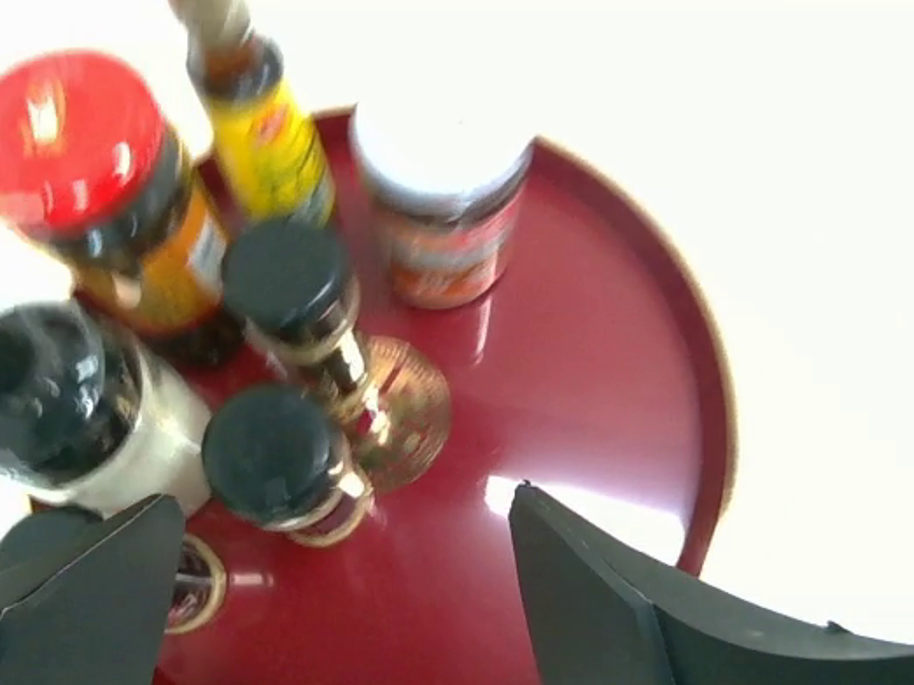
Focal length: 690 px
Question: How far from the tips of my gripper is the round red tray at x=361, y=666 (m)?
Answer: 0.156 metres

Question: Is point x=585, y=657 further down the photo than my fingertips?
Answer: yes

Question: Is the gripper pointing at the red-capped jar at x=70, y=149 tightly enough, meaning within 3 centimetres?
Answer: no

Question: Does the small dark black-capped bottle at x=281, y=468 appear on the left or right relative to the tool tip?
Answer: left

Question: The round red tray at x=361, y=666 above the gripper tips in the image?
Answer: no

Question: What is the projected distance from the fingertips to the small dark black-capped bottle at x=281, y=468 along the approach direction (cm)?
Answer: 3.6 centimetres

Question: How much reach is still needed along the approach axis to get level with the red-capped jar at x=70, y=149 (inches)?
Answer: 4.3 inches

